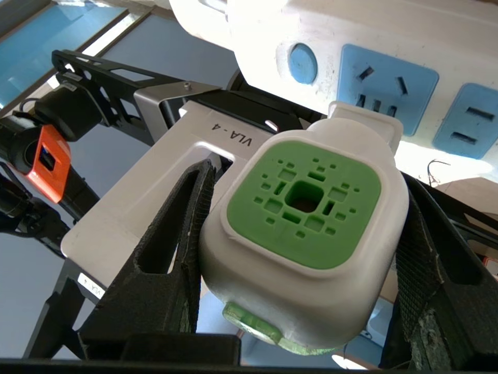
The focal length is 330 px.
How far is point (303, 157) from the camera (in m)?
0.103
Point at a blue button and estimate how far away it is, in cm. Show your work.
Position in the image: (301, 57)
Edge pixels: (302, 43), (302, 83)
Apparent span = 83 - 43 = 40 px
True span: about 1.8 cm
Depth = focal length * true span / apparent span = 330 * 1.8 / 40 = 14.8 cm
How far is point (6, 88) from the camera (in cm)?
168.8
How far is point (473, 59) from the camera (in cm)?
10.8
